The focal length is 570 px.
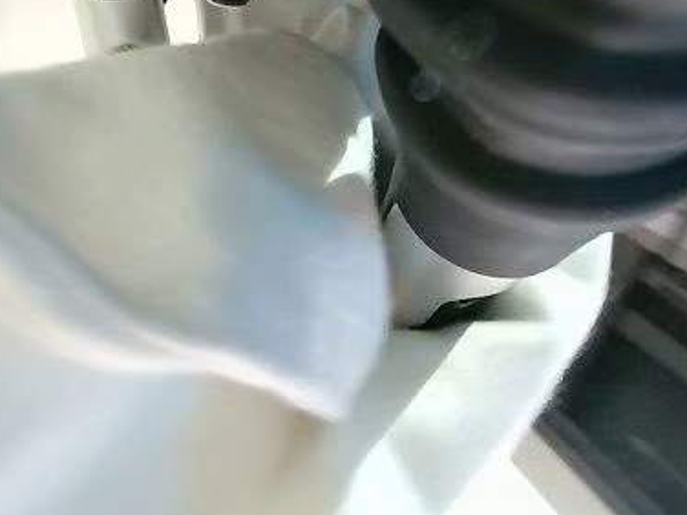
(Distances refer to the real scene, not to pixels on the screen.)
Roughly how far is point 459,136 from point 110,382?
0.059 metres

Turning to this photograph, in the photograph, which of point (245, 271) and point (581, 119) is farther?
point (245, 271)

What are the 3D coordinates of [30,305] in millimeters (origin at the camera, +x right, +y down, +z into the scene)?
(-42, 7, 73)

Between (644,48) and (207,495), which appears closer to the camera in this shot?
(644,48)

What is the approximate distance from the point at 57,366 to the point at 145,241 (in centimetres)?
2.2

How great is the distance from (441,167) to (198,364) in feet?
0.135

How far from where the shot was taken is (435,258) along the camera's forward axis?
0.277ft

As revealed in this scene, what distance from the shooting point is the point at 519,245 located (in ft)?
0.249

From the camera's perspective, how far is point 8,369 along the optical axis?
0.246 ft

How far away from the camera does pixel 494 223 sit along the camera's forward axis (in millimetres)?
74

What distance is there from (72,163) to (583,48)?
2.55 inches

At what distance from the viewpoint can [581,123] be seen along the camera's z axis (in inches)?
1.94

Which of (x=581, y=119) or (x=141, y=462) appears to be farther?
(x=141, y=462)

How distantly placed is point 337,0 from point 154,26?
49 mm

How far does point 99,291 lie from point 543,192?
5.7cm

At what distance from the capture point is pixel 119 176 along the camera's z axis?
3.10 inches

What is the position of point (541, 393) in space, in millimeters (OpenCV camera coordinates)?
(28, 19, 84)

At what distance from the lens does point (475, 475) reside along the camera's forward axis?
0.079 meters

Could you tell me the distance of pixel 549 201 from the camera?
2.56 inches

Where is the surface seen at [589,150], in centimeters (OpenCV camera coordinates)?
(2.3, -1.0, 5.7)

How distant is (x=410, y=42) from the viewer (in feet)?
0.181
